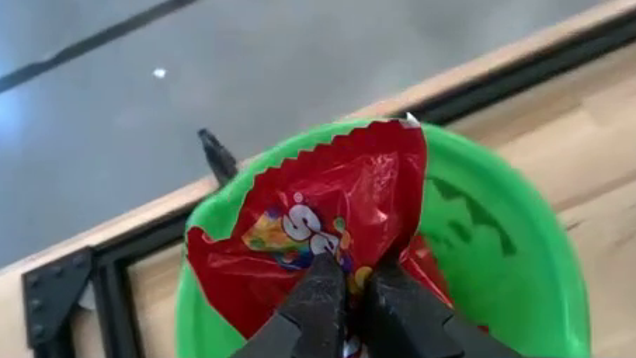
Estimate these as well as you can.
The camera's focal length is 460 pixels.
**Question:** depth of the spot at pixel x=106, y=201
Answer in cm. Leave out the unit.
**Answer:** 144.0

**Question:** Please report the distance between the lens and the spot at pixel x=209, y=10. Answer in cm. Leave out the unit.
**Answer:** 169.1

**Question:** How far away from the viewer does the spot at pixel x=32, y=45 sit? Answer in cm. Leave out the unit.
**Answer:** 181.2

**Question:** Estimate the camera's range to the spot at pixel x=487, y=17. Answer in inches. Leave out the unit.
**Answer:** 56.3

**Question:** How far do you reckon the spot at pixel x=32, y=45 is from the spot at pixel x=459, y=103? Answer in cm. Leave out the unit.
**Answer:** 197.8

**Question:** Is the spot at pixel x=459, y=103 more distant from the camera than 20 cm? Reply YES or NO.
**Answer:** YES

